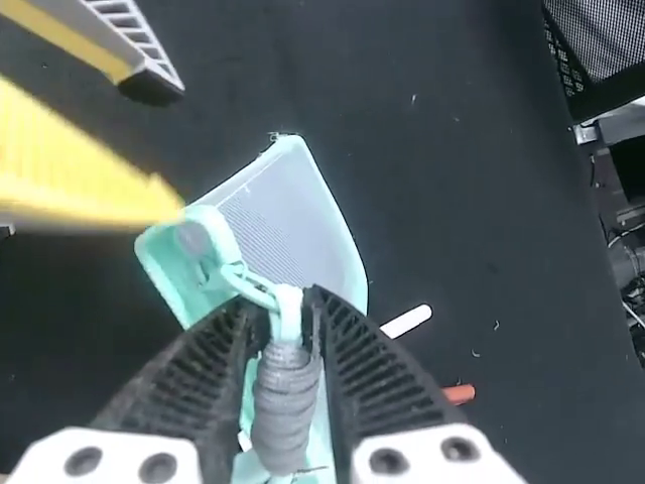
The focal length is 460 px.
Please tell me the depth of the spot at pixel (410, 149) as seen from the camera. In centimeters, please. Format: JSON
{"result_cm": 38.8}
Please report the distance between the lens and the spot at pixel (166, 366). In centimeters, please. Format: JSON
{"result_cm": 9.5}
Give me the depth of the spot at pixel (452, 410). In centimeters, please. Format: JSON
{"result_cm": 8.4}
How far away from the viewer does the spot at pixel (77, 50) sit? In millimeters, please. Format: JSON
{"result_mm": 125}
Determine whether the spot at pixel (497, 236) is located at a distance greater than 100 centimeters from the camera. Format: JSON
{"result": false}
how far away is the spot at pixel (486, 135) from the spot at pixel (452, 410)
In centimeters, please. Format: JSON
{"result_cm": 38.1}
